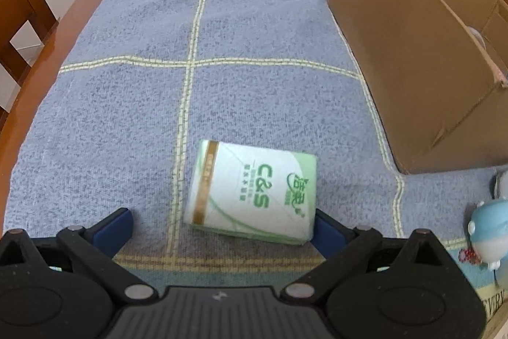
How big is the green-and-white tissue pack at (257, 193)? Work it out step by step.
Real span ≈ 6.0 cm
Opposite edges: (191, 184), (315, 201)
Span in pixels = sqrt((315 - 191)^2 + (201 - 184)^2) = 125 px
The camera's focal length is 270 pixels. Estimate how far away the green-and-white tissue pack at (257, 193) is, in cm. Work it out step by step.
Distance from the camera = focal length * real span / span in pixels = 270 * 6.0 / 125 = 13.0 cm
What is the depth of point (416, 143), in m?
0.144
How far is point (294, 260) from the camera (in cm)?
13.7
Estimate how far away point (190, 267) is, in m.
0.135
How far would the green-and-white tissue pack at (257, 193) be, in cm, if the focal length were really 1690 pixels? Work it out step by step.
Distance from the camera = focal length * real span / span in pixels = 1690 * 6.0 / 125 = 81.1 cm
